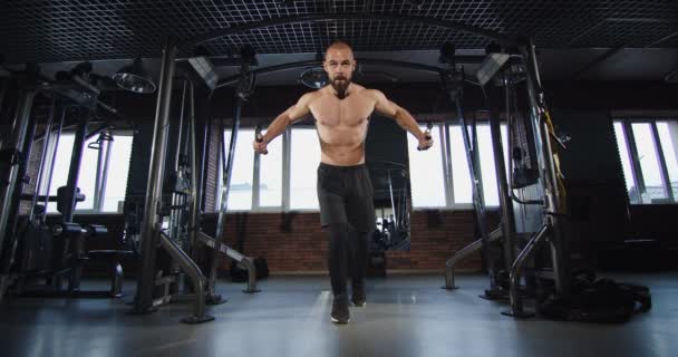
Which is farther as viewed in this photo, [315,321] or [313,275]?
[313,275]

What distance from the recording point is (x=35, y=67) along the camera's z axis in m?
3.17

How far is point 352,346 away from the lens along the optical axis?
1443 mm

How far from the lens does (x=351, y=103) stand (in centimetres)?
209

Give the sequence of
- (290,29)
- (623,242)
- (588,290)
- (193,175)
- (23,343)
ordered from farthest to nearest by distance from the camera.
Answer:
(623,242) → (193,175) → (290,29) → (588,290) → (23,343)

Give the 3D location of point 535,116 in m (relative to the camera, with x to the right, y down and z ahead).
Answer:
(1.38, -0.43, 2.32)

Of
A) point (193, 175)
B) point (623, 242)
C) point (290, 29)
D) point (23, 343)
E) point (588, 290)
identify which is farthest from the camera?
point (623, 242)

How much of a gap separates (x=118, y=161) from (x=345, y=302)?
6462mm

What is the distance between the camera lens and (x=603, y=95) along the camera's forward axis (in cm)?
630

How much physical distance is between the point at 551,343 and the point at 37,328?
2.70 meters

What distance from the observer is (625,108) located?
640 cm

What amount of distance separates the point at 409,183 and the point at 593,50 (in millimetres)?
3584

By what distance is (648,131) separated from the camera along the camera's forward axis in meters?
6.93

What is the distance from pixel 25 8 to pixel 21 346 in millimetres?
2105

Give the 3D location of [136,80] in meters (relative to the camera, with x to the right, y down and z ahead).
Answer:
(-2.01, -0.97, 3.29)

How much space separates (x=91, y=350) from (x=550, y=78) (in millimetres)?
7427

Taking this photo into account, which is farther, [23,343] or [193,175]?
[193,175]

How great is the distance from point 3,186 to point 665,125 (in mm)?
10680

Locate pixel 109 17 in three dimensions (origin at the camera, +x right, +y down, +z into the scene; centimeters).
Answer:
(-158, -111, 228)

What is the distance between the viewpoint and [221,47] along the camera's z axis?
2.79 m

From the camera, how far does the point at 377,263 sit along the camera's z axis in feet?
17.6

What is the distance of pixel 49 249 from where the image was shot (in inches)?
127
